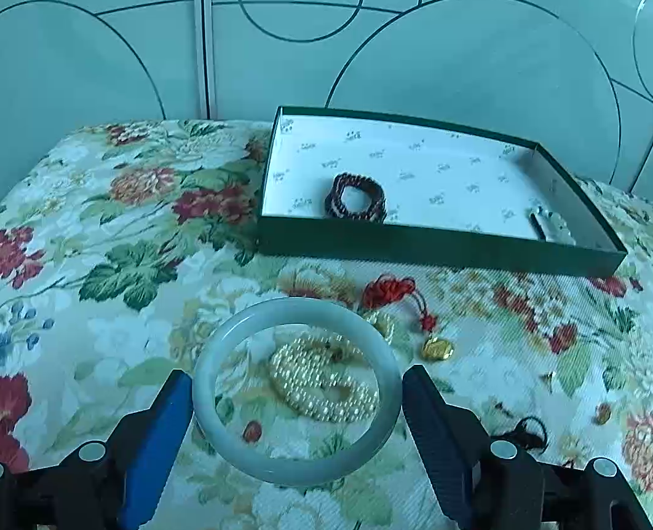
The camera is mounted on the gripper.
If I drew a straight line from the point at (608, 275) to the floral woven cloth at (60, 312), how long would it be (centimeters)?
Approx. 46.1 centimeters.
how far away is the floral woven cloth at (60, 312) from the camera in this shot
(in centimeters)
Approx. 20.9 centimeters.
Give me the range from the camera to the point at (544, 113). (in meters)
Approx. 0.447 meters.
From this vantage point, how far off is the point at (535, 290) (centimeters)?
Approx. 27.0 centimeters.
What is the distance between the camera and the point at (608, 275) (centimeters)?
Approx. 28.9 centimeters.
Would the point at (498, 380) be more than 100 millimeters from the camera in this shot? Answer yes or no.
Yes.
